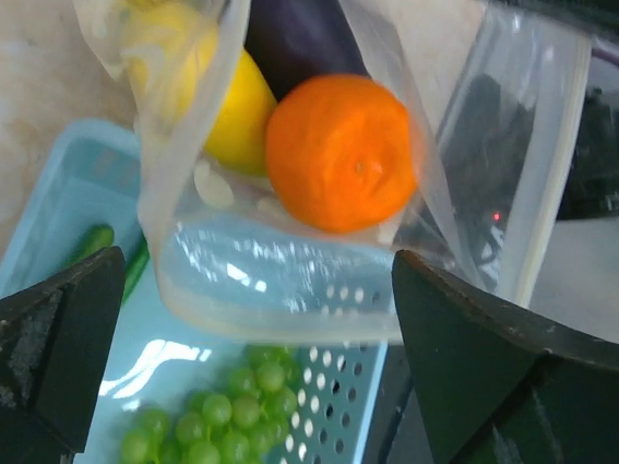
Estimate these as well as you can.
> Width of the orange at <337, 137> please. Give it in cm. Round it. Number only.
7
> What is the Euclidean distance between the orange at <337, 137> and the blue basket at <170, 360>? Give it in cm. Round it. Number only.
19
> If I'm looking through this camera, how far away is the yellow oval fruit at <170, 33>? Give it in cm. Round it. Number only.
22
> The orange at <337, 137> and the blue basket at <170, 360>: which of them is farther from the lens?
blue basket
